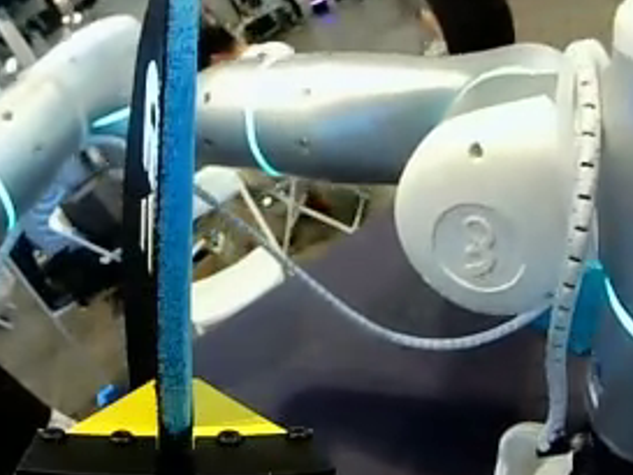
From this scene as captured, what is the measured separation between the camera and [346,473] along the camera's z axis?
57.8 cm

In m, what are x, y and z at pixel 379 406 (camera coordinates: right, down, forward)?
(0.096, 0.231, 0.649)

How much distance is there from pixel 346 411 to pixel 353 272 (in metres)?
0.324

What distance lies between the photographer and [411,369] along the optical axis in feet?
2.237

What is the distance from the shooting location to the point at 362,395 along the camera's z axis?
681 mm

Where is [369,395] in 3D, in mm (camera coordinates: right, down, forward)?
(85, 222, 675)

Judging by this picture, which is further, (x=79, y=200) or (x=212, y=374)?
(x=79, y=200)

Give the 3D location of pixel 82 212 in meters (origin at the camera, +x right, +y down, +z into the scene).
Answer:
(-1.274, -0.133, 2.452)

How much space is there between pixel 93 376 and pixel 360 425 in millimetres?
2357

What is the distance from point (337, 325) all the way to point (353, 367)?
0.109 m

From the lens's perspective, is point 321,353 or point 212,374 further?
point 212,374

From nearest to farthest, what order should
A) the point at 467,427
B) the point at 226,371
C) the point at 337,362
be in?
the point at 467,427 < the point at 337,362 < the point at 226,371

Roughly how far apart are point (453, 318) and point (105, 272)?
2.887m

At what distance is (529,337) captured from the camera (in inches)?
24.75

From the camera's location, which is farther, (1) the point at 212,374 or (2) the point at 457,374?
(1) the point at 212,374

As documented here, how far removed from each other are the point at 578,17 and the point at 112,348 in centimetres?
445.6

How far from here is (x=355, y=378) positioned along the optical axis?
0.713 m

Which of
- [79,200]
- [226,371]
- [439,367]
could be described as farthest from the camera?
[79,200]

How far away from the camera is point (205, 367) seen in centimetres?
88.0

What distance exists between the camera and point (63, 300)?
331.0 cm

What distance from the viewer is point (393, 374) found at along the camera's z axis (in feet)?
2.261

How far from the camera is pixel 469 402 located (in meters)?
0.592

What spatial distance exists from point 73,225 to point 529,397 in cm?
256.9
